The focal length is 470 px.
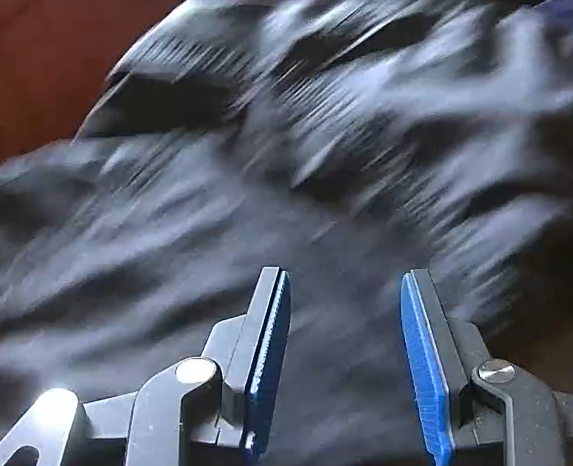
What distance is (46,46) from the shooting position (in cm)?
67.6

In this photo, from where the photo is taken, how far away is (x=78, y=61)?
719 mm

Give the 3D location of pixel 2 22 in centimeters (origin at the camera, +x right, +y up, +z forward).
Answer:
(-46.4, 30.7, 61.5)

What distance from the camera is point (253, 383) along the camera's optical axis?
8.0cm

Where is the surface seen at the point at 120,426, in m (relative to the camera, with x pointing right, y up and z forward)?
(-0.027, -0.032, 0.071)

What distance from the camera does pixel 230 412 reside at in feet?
0.24

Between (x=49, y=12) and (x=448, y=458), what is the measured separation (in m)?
0.81

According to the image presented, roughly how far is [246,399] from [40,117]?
0.80m

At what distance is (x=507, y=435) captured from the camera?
6.2 centimetres

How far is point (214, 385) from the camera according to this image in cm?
7.8

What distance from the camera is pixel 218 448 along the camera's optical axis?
2.67 inches

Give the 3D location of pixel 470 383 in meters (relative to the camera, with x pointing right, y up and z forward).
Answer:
(0.030, -0.026, 0.075)

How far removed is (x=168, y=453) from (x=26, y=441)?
0.02 meters

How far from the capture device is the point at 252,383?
0.264 ft

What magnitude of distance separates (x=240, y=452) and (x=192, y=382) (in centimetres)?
1.5

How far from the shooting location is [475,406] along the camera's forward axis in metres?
0.07
